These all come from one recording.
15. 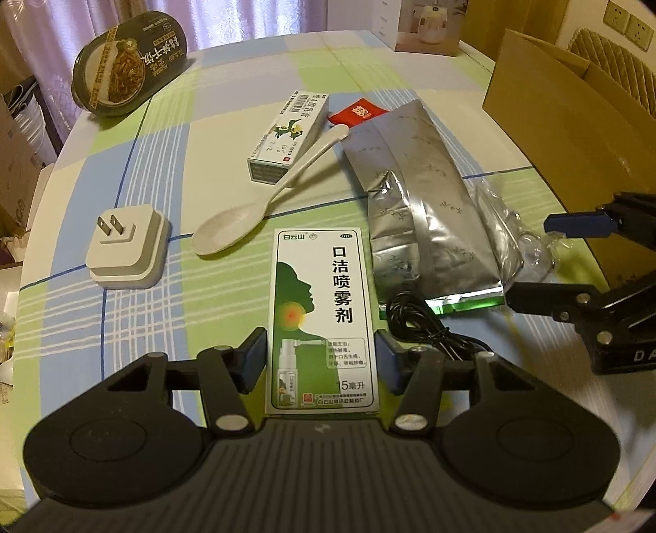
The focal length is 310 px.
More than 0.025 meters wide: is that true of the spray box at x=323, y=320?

yep

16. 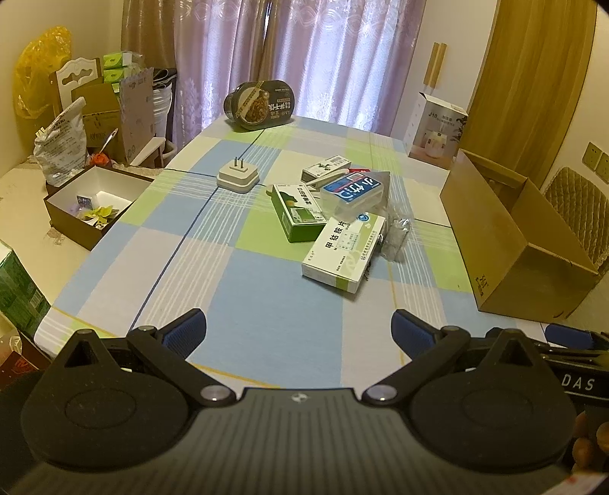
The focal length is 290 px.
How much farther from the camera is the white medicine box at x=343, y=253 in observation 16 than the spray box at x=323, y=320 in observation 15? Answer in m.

0.195

